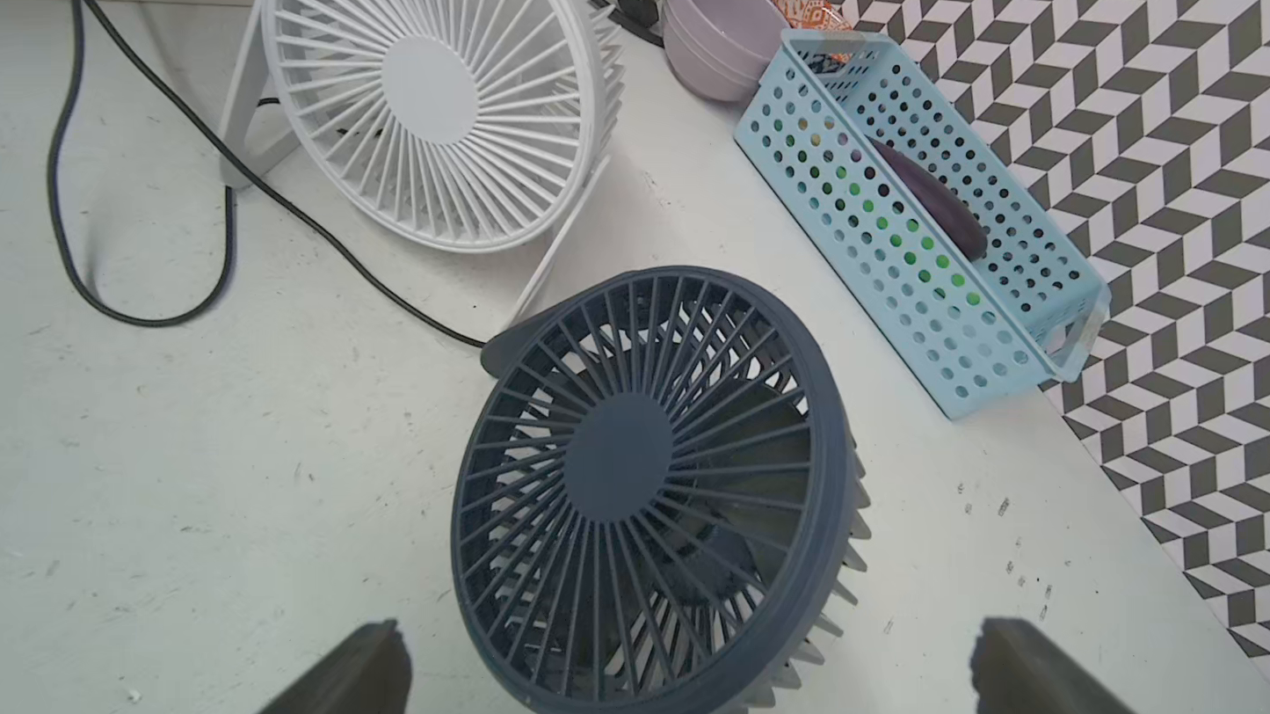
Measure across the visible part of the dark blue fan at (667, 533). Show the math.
True size ≈ 10.5 cm
Opposite edges: (453, 515), (851, 549)
Size in the image = √((851 - 453)² + (549 - 515)²) = 399 px
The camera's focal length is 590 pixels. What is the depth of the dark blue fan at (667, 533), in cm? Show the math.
Depth = focal length × true size / size in the image = 590 × 10.5 / 399 = 15.5 cm
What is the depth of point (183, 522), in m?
0.189
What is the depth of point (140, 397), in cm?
20.1
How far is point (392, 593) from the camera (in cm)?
20.7
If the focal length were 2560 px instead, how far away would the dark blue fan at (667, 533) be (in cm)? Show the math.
Depth = focal length × true size / size in the image = 2560 × 10.5 / 399 = 67.4 cm
